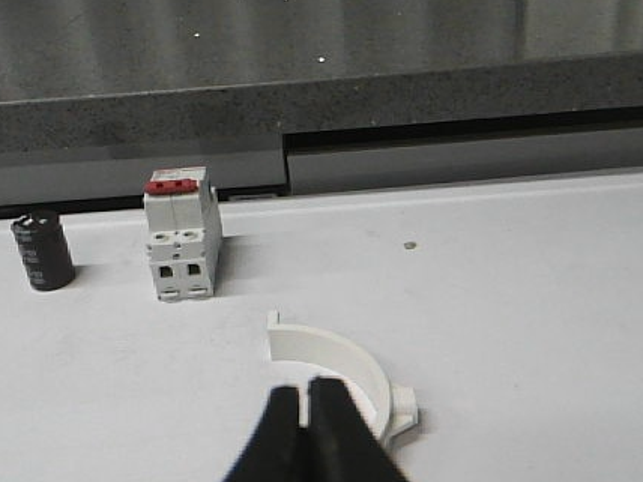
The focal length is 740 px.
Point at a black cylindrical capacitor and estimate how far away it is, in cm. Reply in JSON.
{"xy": [39, 233], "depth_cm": 47.8}
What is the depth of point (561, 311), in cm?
42.6
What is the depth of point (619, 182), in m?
0.557
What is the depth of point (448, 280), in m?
0.464
